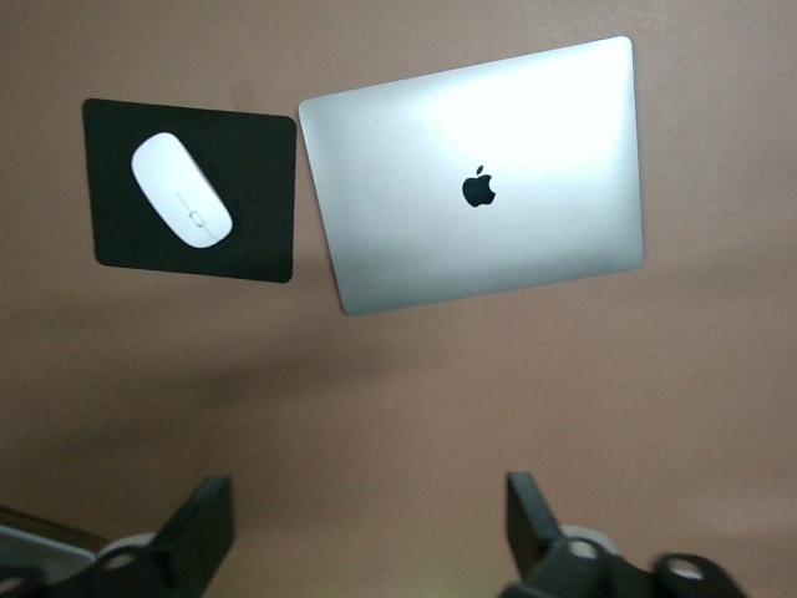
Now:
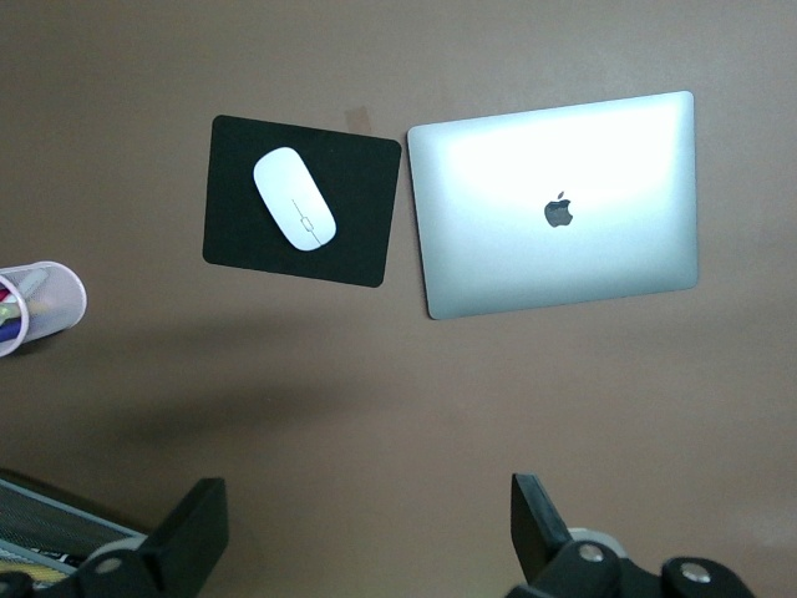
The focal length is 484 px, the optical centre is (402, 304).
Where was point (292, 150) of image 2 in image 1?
[171, 135]
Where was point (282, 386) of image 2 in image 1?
[198, 391]
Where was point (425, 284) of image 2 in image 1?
[337, 277]
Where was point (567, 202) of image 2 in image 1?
[487, 177]
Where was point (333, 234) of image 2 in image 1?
[229, 228]
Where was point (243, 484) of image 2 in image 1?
[172, 489]
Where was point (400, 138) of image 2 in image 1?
[293, 114]
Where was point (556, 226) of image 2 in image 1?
[476, 205]
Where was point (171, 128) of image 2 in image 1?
[37, 117]
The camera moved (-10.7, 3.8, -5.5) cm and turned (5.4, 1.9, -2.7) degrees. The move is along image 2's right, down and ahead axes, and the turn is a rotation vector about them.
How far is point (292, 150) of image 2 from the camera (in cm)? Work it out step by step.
Same point in image 1: (171, 135)
Lens distortion: small
Without the rotation = (171, 135) rotated by (-5.4, -1.9, 2.7) degrees = (165, 172)
Shift in x = 165 - 292 = -127 px
Pixels from centre = 165 - 402 = -237 px
Depth = (focal length · move right - pixels from centre · move ahead) / shift = (484 · (-10.7) - (-237) · (-5.5)) / (-127) = (-5178.8 - 1303.5) / (-127) = -6482.3 / (-127) = 51.0 cm
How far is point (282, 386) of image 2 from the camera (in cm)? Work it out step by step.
Same point in image 1: (198, 391)
Lens distortion: small
Without the rotation = (198, 391) rotated by (-5.4, -1.9, 2.7) degrees = (169, 430)
Shift in x = 169 - 282 = -113 px
Pixels from centre = 169 - 402 = -233 px
Depth = (focal length · move right - pixels from centre · move ahead) / shift = (484 · (-10.7) - (-233) · (-5.5)) / (-113) = (-5178.8 - 1281.5) / (-113) = -6460.3 / (-113) = 57.2 cm
